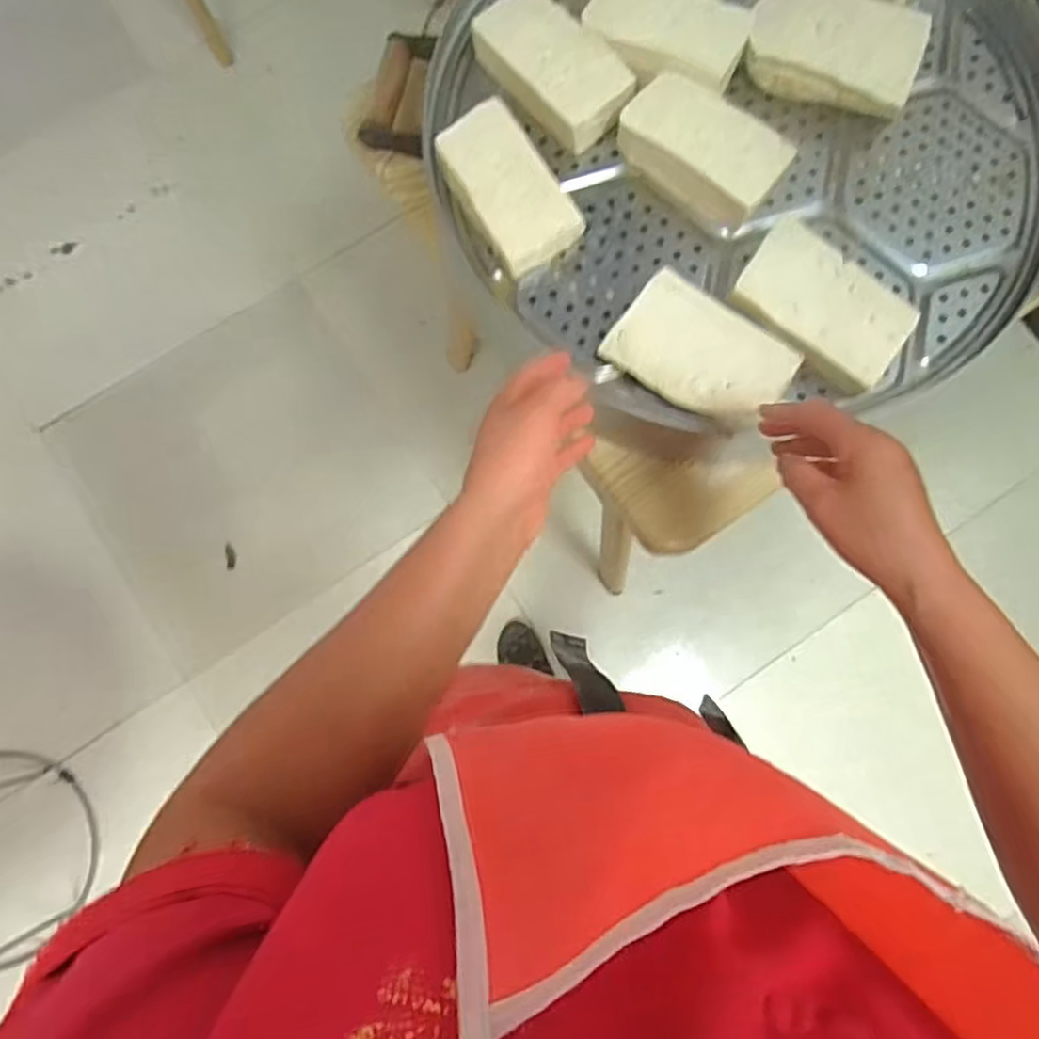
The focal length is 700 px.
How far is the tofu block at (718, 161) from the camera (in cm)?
59.7
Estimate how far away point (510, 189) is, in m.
0.583
